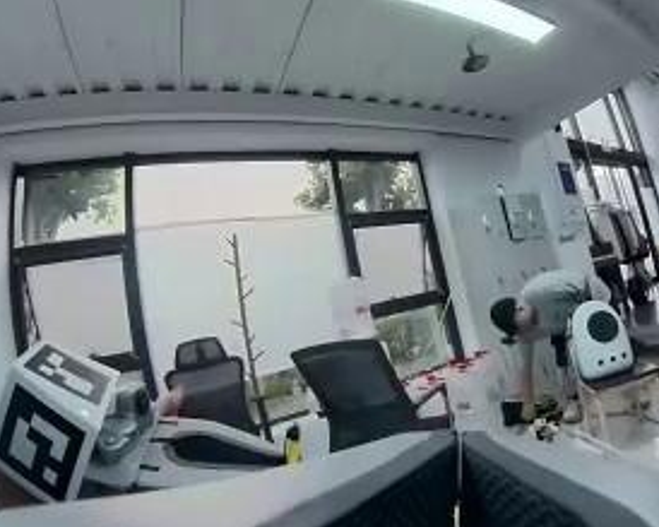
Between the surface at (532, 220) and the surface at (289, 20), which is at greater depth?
the surface at (532, 220)
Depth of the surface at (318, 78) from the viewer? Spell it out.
two hundred eighty centimetres
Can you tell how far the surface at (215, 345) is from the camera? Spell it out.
two hundred fifty-eight centimetres
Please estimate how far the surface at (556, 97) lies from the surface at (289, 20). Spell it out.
two hundred seventy-nine centimetres
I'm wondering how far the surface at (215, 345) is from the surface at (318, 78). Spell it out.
two hundred fourteen centimetres
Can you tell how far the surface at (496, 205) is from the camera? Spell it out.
two hundred ninety-eight centimetres
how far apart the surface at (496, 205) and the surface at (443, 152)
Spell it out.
ninety-one centimetres
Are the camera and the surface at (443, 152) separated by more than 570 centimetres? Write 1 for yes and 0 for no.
0
